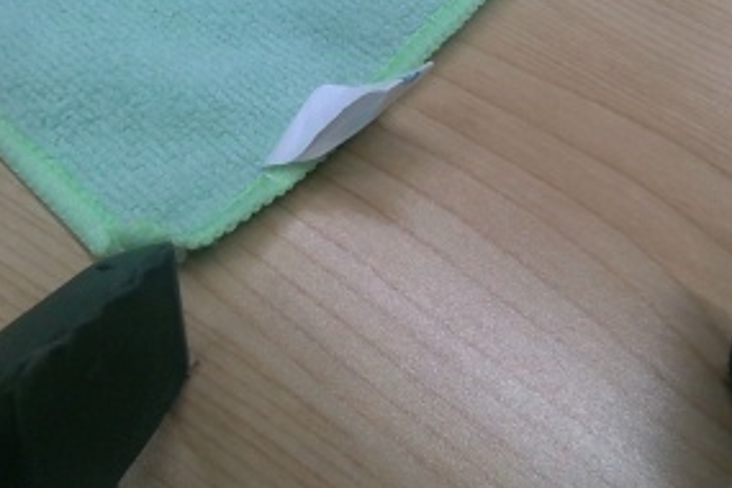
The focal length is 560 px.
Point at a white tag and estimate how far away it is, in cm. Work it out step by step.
Position in the image: (337, 119)
Edges: (327, 86), (359, 129)
Size in pixels = sqrt((359 - 327)**2 + (129 - 86)**2) = 54 px
Actual size ~ 1.1 cm
Distance from the camera = focal length * actual size / size in pixels = 560 * 1.1 / 54 = 11.4 cm
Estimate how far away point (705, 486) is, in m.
0.090
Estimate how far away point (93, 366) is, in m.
0.064
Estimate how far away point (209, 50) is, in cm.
12.9
